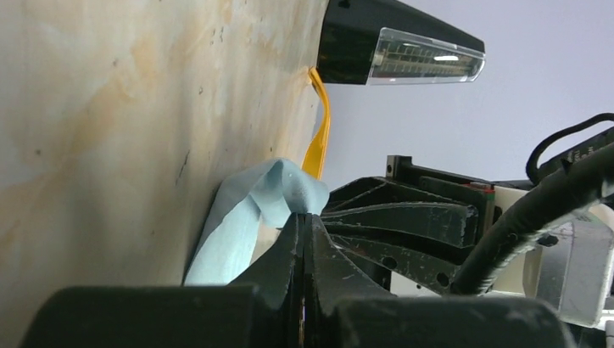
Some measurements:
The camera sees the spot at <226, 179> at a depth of 14.4 centimetres.
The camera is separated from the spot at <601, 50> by 63.3 centimetres.
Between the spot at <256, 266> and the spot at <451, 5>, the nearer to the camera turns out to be the spot at <256, 266>.
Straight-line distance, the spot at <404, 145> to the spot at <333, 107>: 16.2 centimetres.
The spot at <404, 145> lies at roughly 74.3 centimetres from the camera.
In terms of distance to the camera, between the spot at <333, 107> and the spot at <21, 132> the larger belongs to the spot at <333, 107>.
